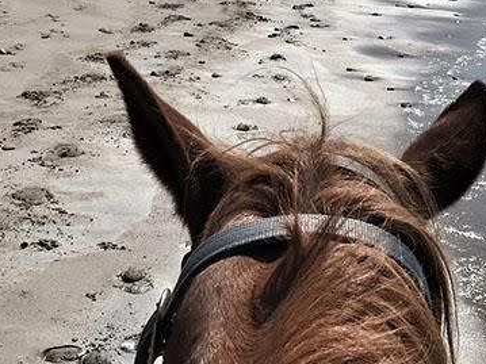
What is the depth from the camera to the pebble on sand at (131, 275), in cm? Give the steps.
Edges: (121, 281), (144, 270)
Actual span across the line of sight ~ 11.6 cm
Span in the image = sqrt((144 - 121)**2 + (281 - 270)**2) = 25 px
Focal length ~ 780 px
Depth = focal length * actual span / span in the image = 780 * 11.6 / 25 = 361.9 cm
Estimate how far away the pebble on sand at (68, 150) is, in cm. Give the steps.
Edges: (52, 150), (82, 150)
Actual span across the line of sight ~ 17.8 cm
Span in the image = 82 - 52 = 30 px
Depth = focal length * actual span / span in the image = 780 * 17.8 / 30 = 462.8 cm
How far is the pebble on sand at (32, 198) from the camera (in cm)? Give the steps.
Edges: (12, 198), (51, 193)
Actual span across the line of sight ~ 20.7 cm
Span in the image = sqrt((51 - 12)**2 + (198 - 193)**2) = 39 px
Depth = focal length * actual span / span in the image = 780 * 20.7 / 39 = 414.0 cm
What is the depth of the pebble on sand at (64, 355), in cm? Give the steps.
Edges: (41, 356), (83, 351)
Actual span across the line of sight ~ 16.0 cm
Span in the image = sqrt((83 - 41)**2 + (356 - 351)**2) = 42 px
Depth = focal length * actual span / span in the image = 780 * 16.0 / 42 = 297.1 cm
